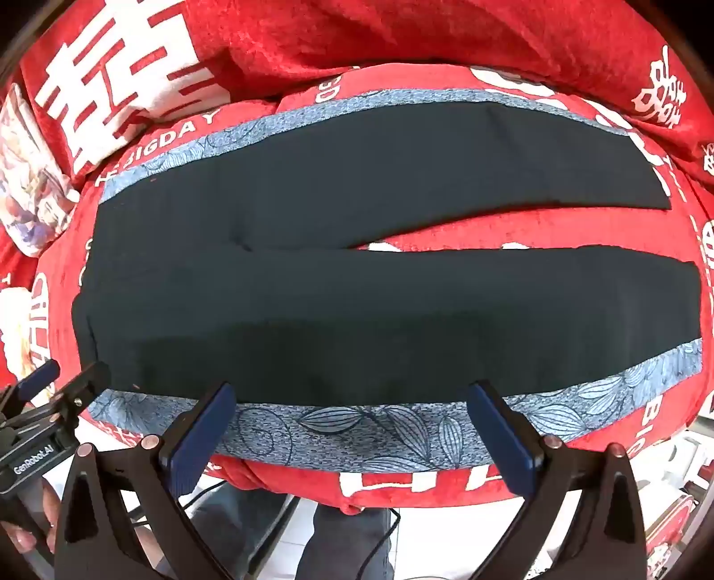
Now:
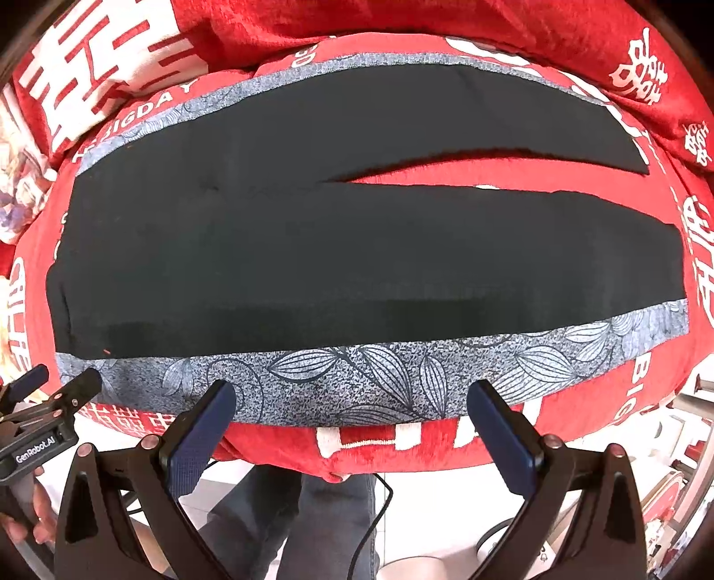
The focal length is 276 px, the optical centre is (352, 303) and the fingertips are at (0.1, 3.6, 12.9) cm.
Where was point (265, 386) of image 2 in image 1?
[294, 435]
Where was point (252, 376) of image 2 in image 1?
[282, 426]
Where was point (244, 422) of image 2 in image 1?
[273, 464]
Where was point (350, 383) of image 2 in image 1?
[374, 437]
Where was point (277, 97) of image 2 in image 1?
[302, 137]
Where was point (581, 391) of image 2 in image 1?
[590, 439]
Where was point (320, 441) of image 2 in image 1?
[343, 482]
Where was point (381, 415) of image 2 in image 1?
[401, 465]
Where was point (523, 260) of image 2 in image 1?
[544, 321]
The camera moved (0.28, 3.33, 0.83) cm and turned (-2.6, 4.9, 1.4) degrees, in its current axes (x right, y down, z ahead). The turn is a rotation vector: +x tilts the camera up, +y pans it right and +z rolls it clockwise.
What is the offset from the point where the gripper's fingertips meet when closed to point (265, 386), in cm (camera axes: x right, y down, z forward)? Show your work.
In image 1: (294, 435)
Lens distortion: too large to triangulate
Estimated depth: about 16.5 cm
Right of the camera: about -5.6 cm
Down from the camera: about 5.3 cm
From the fingertips = (right, down, depth) - fingertips = (-5.6, 5.3, 16.5) - (0.1, 3.6, 12.9) = (-5.7, 1.7, 3.6) cm
Would the fingertips close on that exact spot? no
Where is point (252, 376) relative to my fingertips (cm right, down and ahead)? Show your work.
In image 1: (282, 426)
Lens distortion: too large to triangulate
Estimated depth: about 16.5 cm
Right of the camera: about -6.4 cm
Down from the camera: about 4.7 cm
From the fingertips = (right, down, depth) - fingertips = (-6.4, 4.7, 16.5) - (0.1, 3.6, 12.9) = (-6.5, 1.1, 3.6) cm
Would the fingertips close on that exact spot? no
